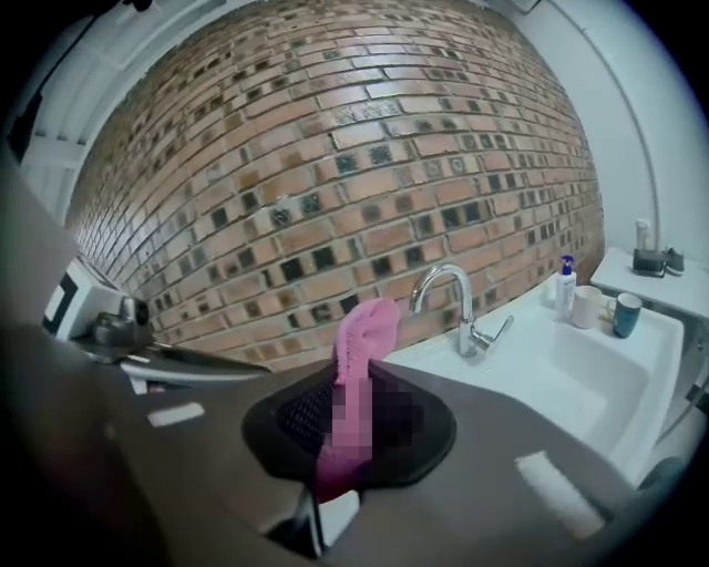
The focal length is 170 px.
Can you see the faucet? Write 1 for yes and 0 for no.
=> 1
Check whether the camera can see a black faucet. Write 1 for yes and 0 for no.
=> 0
